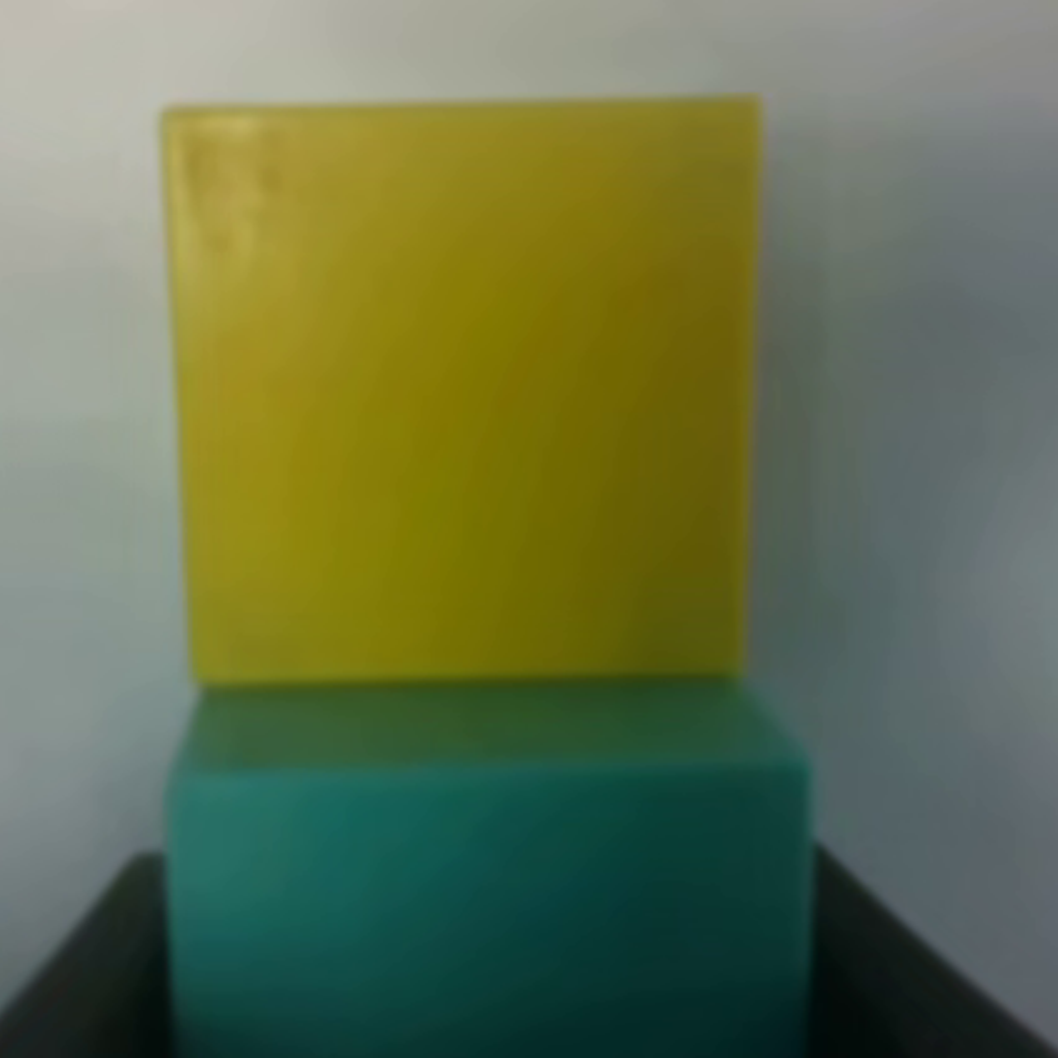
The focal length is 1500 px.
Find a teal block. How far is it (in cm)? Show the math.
Position in the image: (511, 906)
Edges: (171, 906), (809, 906)
Size in the image = 809 - 171 = 638 px
Actual size ≈ 4.3 cm
Depth = focal length · actual size / size in the image = 1500 · 4.3 / 638 = 10.1 cm
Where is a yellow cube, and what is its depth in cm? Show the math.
Position in the image: (466, 321)
Edges: (461, 106), (473, 676)
Size in the image = √((473 - 461)² + (676 - 106)²) = 570 px
Actual size ≈ 4.1 cm
Depth = focal length · actual size / size in the image = 1500 · 4.1 / 570 = 10.8 cm
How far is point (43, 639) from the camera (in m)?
0.144
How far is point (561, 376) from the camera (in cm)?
10.8
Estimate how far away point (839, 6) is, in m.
0.134
